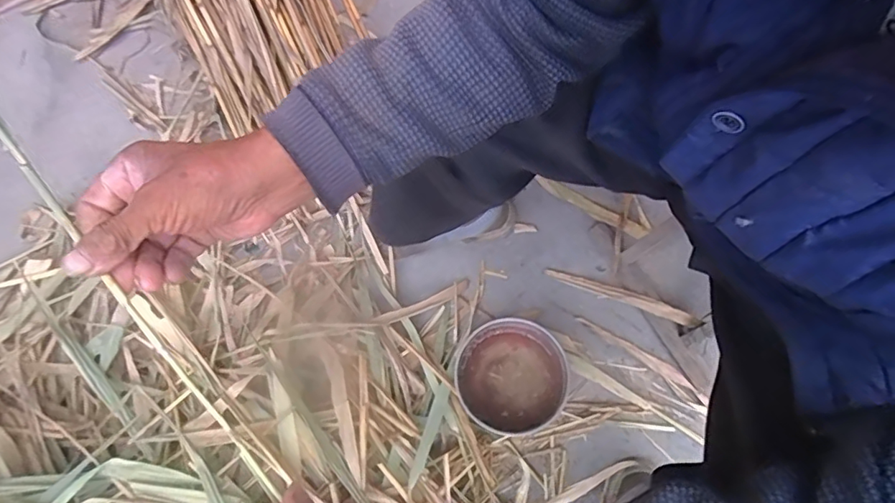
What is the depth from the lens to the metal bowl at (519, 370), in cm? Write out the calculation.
Opposite edges: (511, 317), (511, 437)
Actual span across the line of sight ≈ 17.8 cm
Span in pixels = 437 − 317 = 120 px
Focal length ≈ 510 px
Distance = focal length × actual span / span in pixels = 510 × 17.8 / 120 = 75.7 cm
